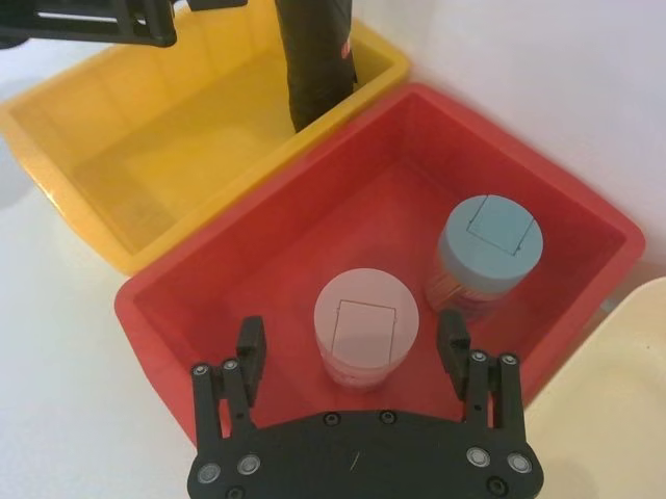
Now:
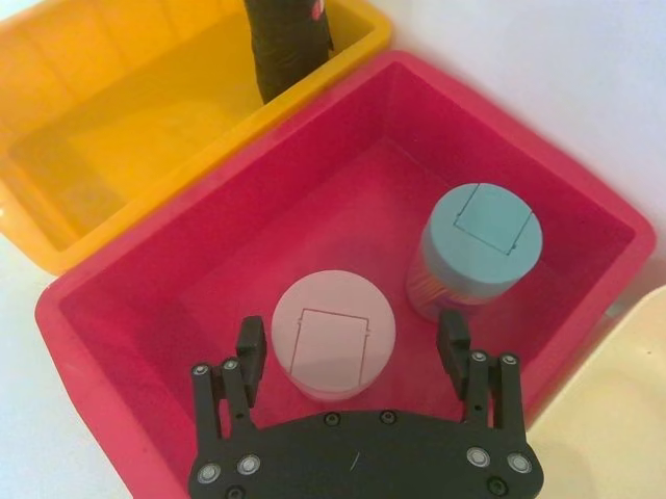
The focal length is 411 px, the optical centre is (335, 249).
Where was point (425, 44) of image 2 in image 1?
[438, 76]
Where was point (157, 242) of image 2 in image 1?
[211, 248]
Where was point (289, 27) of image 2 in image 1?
[322, 65]
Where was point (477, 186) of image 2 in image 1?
[486, 198]
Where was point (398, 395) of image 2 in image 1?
[419, 385]
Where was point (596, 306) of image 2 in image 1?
[592, 299]
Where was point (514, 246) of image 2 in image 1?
[519, 248]
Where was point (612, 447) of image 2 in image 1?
[615, 432]
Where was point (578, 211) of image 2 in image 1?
[576, 219]
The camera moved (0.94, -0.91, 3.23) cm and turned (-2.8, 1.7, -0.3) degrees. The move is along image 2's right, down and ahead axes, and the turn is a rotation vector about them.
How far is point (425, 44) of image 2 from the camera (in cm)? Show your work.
In image 1: (438, 76)
Lens distortion: small
With the camera's turn undone = (438, 76) rotated by (2.8, -1.7, 0.3) degrees = (428, 54)
Parallax in y = 54 - 44 = 10 px
Pixels from centre = 54 - 249 = -195 px
Depth = (focal length × move down - pixels from centre × move ahead) / parallax = (411 × (-0.91) - (-195) × 3.23) / 10 = (-374.01 - (-629.85)) / 10 = 255.84 / 10 = 25.6 cm
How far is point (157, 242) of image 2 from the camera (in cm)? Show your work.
In image 1: (211, 248)
Lens distortion: small
With the camera's turn undone = (211, 248) rotated by (2.8, -1.7, 0.3) degrees = (197, 227)
Parallax in x = 197 - 157 = 40 px
Pixels from centre = 197 - 335 = -138 px
Depth = (focal length × move right - pixels from centre × move ahead) / parallax = (411 × 0.94 - (-138) × 3.23) / 40 = (386.34 - (-445.74)) / 40 = 832.08 / 40 = 20.8 cm
